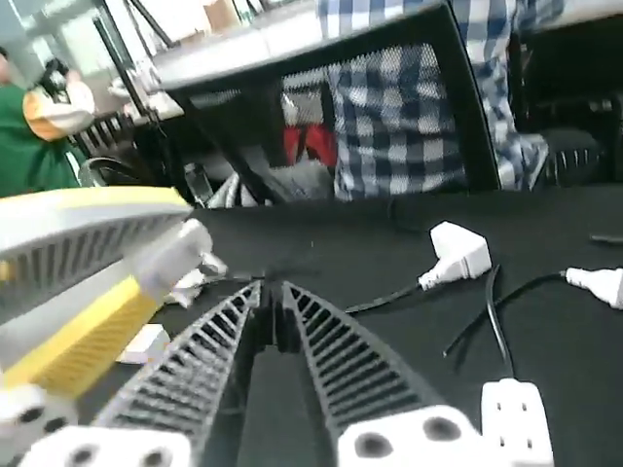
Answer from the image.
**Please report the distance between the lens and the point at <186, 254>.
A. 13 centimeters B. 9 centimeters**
A. 13 centimeters

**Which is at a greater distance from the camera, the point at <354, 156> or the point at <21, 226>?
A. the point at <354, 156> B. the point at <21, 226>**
A. the point at <354, 156>

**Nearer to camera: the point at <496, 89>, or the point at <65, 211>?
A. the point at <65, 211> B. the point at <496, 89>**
A. the point at <65, 211>

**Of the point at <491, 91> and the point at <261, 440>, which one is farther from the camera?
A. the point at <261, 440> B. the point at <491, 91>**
B. the point at <491, 91>

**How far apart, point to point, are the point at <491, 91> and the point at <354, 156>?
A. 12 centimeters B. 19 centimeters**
B. 19 centimeters

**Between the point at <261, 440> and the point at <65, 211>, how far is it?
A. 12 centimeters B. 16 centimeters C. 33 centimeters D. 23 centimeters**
D. 23 centimeters

